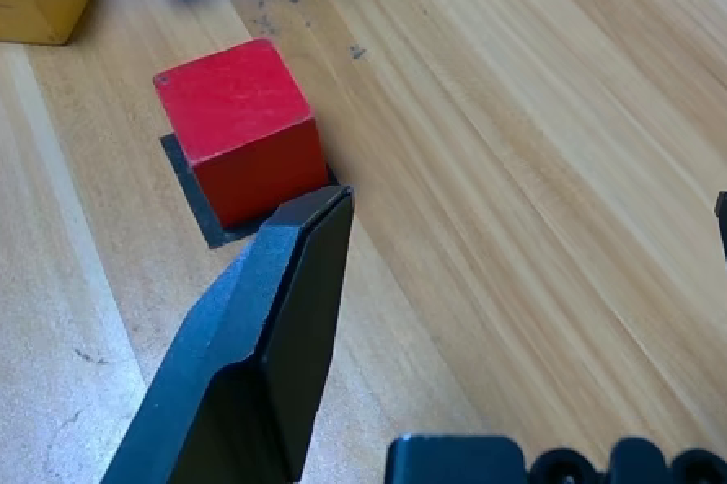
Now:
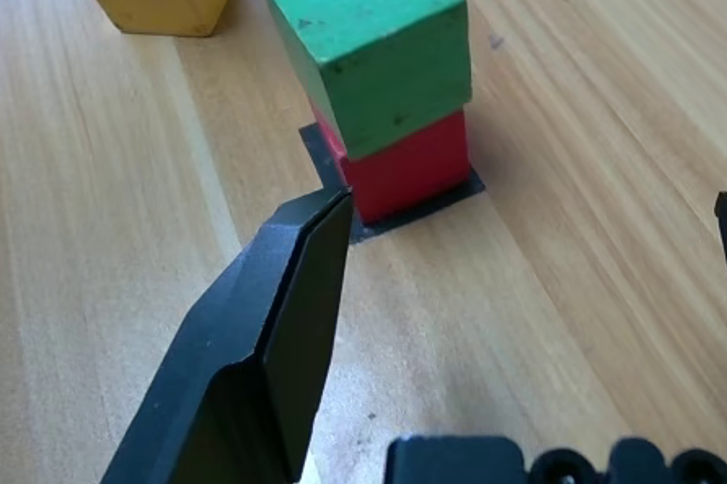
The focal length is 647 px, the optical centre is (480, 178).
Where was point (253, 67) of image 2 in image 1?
[112, 76]
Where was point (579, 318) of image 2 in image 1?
[429, 310]
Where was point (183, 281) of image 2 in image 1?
[35, 291]
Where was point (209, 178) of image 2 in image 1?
[64, 188]
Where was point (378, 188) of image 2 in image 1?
[236, 194]
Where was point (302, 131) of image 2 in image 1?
[163, 139]
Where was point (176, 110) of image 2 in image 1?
[28, 119]
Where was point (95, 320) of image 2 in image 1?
out of view
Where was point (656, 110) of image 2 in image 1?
[505, 116]
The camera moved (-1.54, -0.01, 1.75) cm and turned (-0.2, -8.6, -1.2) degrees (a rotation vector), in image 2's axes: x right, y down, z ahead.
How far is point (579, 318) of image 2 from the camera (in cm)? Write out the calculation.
Match in image 1: (429, 310)
Lens distortion: small
With the camera's turn undone = (429, 310) rotated by (0.2, 8.6, 1.2) degrees = (524, 307)
Disparity in x = 524 - 579 = -55 px
Pixels from centre = 524 - 480 = 44 px
Depth = (focal length * move right - pixels from centre * move ahead) / disparity = (647 * (-1.54) - 44 * 1.75) / (-55) = (-996.38 - 77) / (-55) = -1073.38 / (-55) = 19.5 cm
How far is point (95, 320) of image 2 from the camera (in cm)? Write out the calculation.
Match in image 1: out of view, so can't triangulate
Depth ~ 19.7 cm
